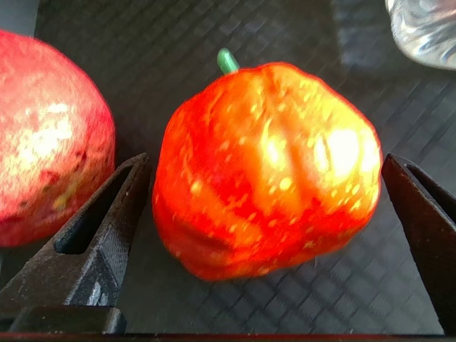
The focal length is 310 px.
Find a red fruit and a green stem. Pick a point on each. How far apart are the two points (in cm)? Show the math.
Red fruit: pixel (268, 186), depth ≈ 7.6 cm
Green stem: pixel (225, 60), depth ≈ 15.8 cm
Gap in the image plane ≈ 6.2 cm
Depth gap = 15.8 - 7.6 = 8.2 cm
Distance = √(gap in the image plane² + depth gap²) = √(6.2² + 8.2²) = 10.3 cm
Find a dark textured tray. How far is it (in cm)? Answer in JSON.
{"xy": [143, 43], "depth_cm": 17.5}
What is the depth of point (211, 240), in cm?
8.4
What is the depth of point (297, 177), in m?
0.078
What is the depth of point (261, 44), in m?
0.168
